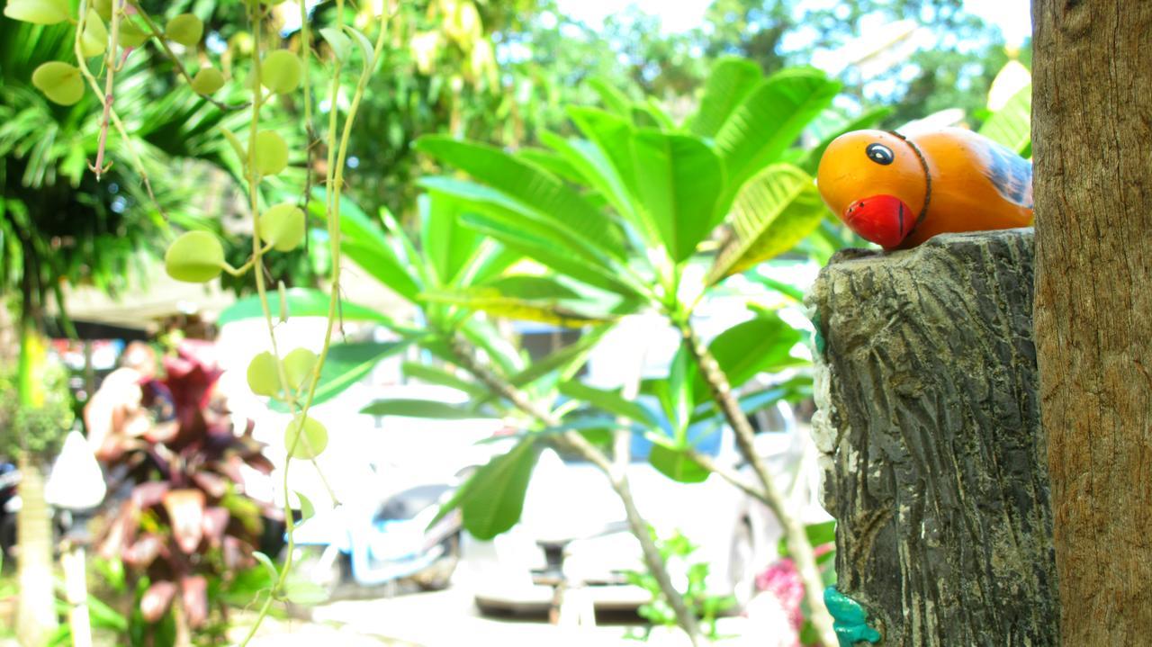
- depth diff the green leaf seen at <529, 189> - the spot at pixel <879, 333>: 65 cm
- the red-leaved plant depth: 378 cm
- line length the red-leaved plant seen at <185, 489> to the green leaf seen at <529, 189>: 222 cm
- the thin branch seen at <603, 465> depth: 212 cm
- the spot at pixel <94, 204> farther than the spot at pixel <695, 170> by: 180 cm
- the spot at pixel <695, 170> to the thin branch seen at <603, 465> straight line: 56 cm
